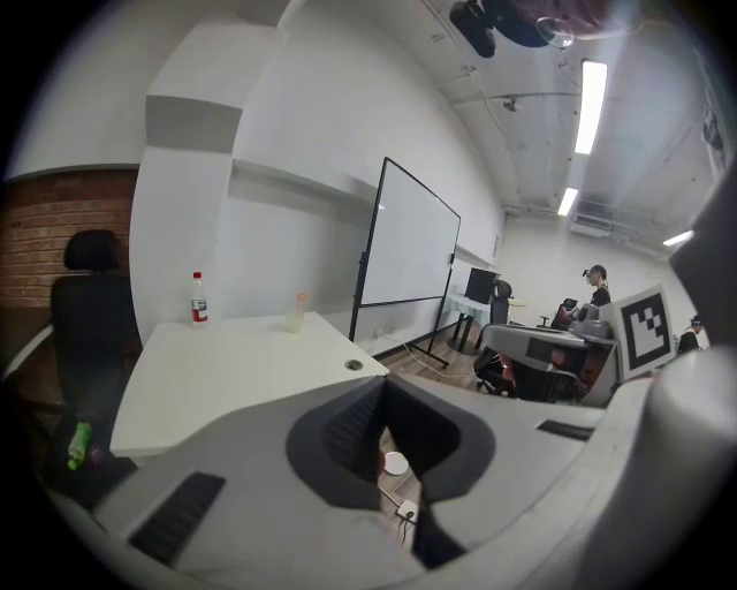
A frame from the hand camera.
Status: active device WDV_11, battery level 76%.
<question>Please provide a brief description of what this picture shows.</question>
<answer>The picture is a wide-angle view of an indoor workspace with a pale table holding a bottle and a cup, a standing whiteboard, office chairs, and a person in the background, with parts of a gripper in the foreground.</answer>
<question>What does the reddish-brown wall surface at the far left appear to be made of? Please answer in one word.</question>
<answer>Brick</answer>
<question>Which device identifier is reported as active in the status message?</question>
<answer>The active device is WDV_11.</answer>
<question>From the camera's point of view, which is nearer: the cup seen at x=296, y=312 or pixel x=511, y=225? Reply in plain English.</question>
<answer>Of the cup seen at x=296, y=312 and pixel x=511, y=225, nearest the camera position is the cup seen at x=296, y=312.</answer>
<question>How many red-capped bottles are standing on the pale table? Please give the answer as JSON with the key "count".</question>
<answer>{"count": 1}</answer>
